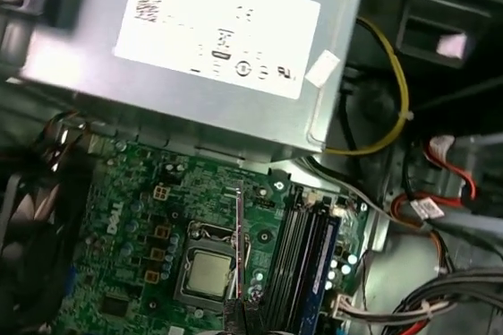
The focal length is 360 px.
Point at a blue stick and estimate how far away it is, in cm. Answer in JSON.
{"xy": [327, 255], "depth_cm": 27.3}
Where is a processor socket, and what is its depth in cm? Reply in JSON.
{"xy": [208, 272], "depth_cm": 28.4}
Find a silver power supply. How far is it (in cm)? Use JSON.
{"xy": [205, 45], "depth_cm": 14.8}
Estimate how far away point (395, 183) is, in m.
0.30
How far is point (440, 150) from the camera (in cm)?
23.8
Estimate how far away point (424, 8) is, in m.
0.15
